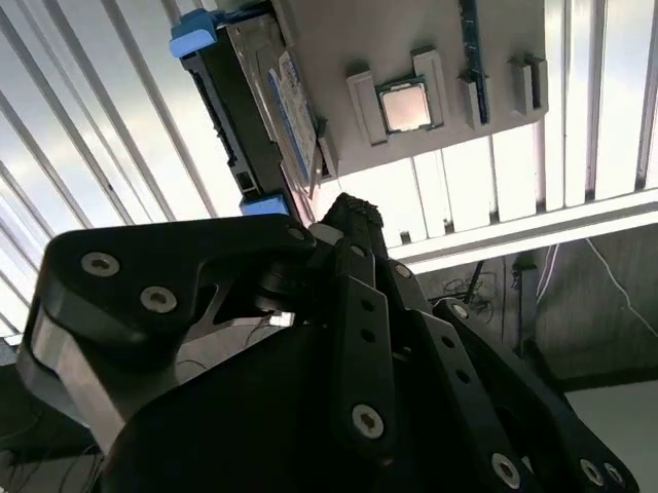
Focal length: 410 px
Is the camera closer to the processor chip at (406,106) than to the surface at (443,357)? (yes/no)
no
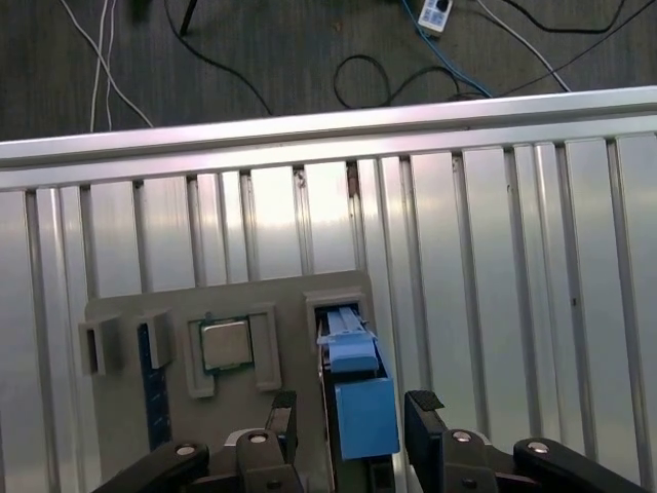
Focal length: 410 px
Is the camera closer to the grey plastic fixture tray at (293,344) than to the dark floor at (258,52)? (yes/no)
yes
